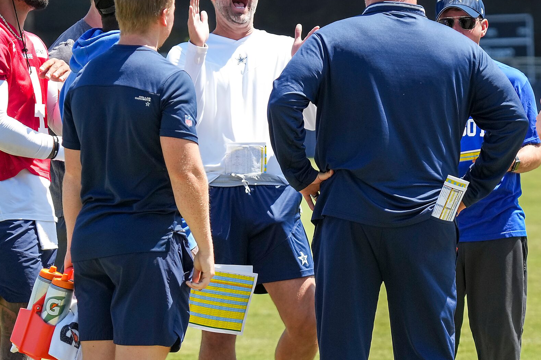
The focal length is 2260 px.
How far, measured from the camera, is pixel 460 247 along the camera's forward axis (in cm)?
1165

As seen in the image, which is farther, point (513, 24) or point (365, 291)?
point (513, 24)

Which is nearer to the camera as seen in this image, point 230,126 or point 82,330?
point 82,330

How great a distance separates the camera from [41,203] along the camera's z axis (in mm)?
10651

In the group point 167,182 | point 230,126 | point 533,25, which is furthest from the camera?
point 533,25

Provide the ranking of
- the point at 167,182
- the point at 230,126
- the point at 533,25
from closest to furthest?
the point at 167,182 < the point at 230,126 < the point at 533,25

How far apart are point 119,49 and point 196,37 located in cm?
216

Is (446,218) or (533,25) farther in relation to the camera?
(533,25)

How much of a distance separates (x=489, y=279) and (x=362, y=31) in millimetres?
2361

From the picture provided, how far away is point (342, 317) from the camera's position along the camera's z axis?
9.65m

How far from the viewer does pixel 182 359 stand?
1710 centimetres

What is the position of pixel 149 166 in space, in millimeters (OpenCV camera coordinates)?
(-464, -53, 8711)

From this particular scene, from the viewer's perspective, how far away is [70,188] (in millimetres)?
9173

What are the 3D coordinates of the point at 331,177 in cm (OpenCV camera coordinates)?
(26, -1, 972)

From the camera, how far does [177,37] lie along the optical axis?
228 ft

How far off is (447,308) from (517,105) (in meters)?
0.92

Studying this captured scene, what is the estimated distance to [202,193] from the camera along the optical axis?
8.68 metres

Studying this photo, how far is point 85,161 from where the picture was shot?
8.82 meters

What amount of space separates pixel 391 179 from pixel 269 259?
6.67ft

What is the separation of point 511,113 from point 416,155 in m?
0.46

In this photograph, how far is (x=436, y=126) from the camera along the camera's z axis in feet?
31.5

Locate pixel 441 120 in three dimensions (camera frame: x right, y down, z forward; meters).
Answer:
(0.73, -0.25, 9.63)

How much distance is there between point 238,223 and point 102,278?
2487 millimetres
